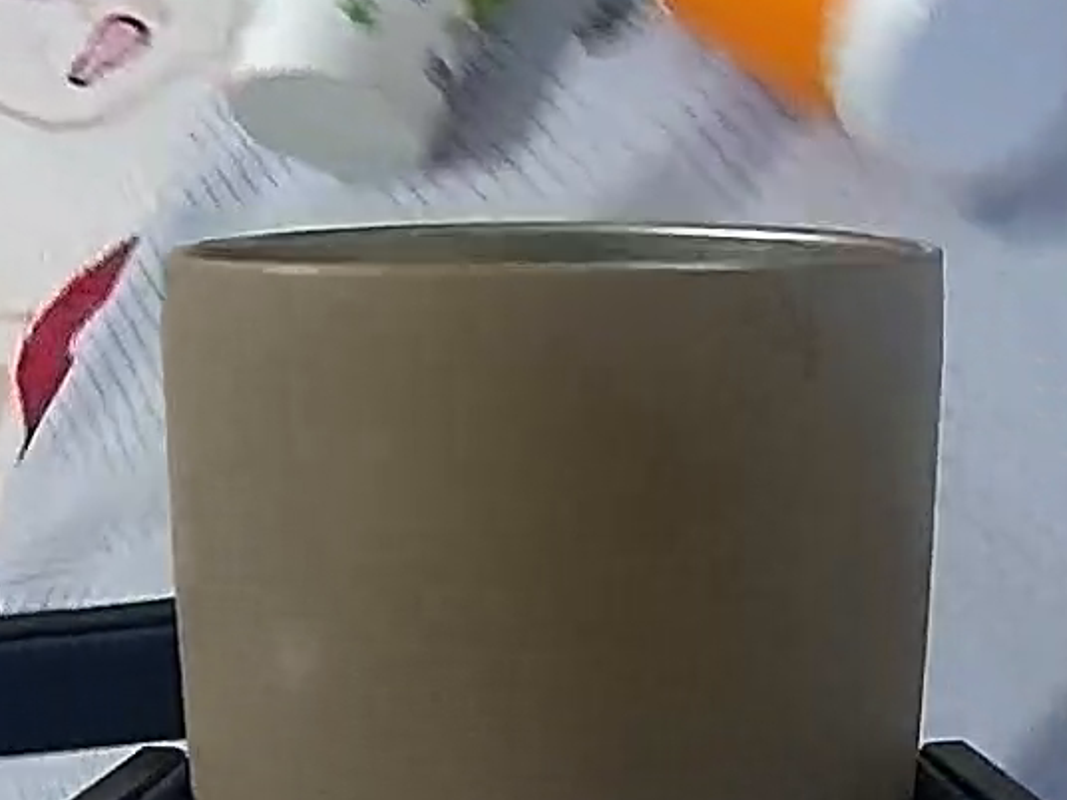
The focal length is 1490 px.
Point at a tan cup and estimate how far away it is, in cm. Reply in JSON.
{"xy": [554, 536], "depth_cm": 10.2}
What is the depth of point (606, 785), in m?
0.11
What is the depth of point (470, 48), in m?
0.36
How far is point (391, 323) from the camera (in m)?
0.10
